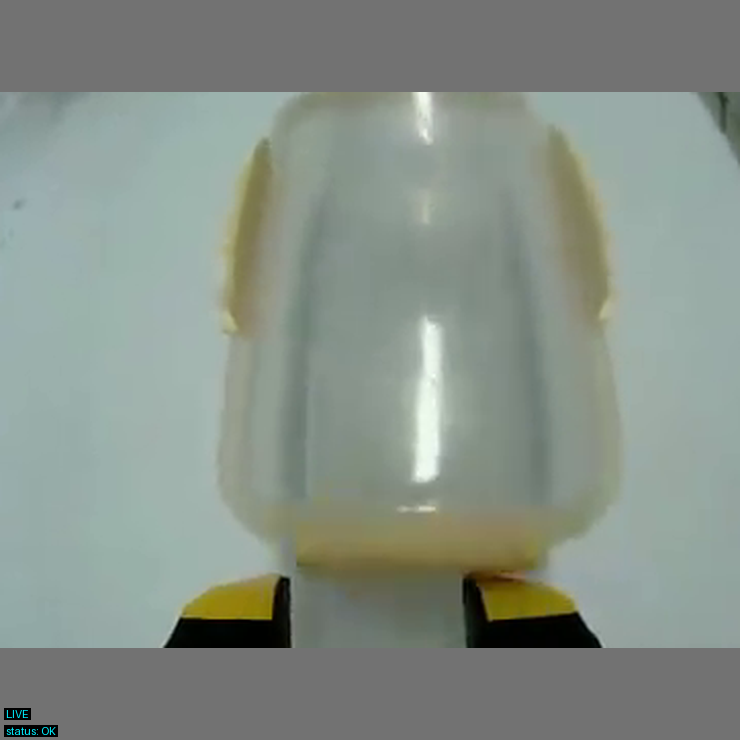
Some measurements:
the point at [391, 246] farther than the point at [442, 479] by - 0.033 m.
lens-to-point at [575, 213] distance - 0.200 m.
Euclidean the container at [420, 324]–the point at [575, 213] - 0.106 m.
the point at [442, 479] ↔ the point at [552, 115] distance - 0.245 m.
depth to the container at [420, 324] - 0.191 m.
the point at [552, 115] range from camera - 0.236 m.
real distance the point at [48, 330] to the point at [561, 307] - 0.298 m.
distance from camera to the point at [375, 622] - 0.156 m.
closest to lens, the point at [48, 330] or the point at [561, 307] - The point at [561, 307].
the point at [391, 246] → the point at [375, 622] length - 0.167 m.
